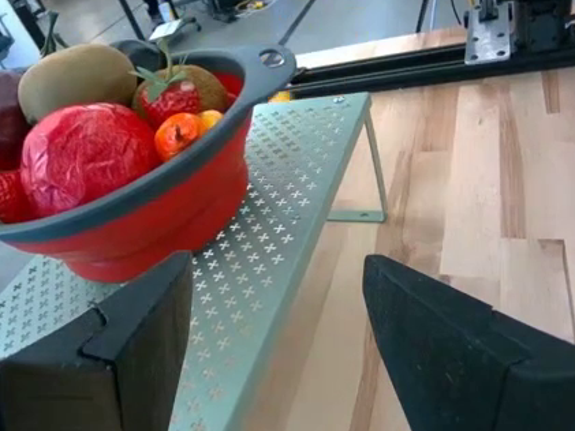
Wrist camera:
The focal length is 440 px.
**Question:** For this frame, decide whether the end effector is aligned with the red bowl @ 170,210 to within 0.02 m.
**Answer:** No

**Question:** For this frame, decide whether the end effector is aligned with the kiwi @ 81,75 to within 0.04 m.
**Answer:** No

**Question:** Give the lateral move that would center the gripper on the crinkled red ball @ 88,146. Measure in metres. Count right as positive.
**Answer:** -0.084

**Question:** What's the camera depth reading for the kiwi @ 81,75 in metres?
**Answer:** 0.247

